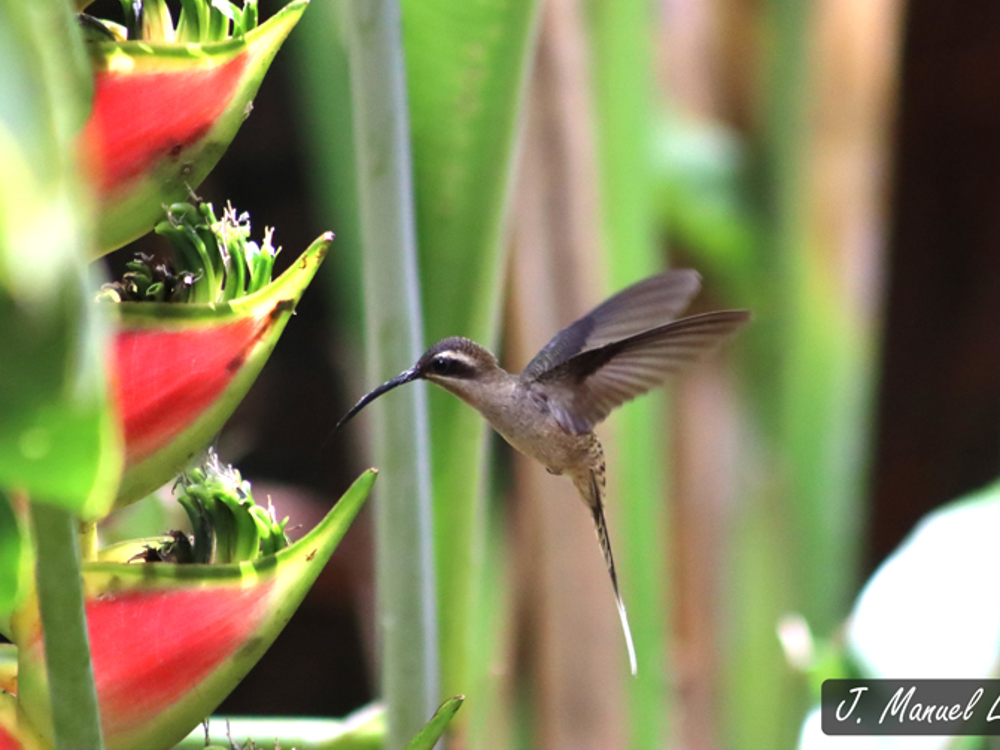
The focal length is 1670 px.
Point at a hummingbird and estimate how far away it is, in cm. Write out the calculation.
Pixel: (580, 383)
Opposite edges: (336, 428), (747, 312)
Size in the image = √((747 − 336)² + (428 − 312)²) = 427 px
Physical size ≈ 17.3 cm
Distance from the camera = focal length × physical size / size in the image = 1670 × 17.3 / 427 = 67.7 cm
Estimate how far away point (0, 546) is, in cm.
36.9
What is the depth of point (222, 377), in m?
0.42
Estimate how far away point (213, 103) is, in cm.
41.2
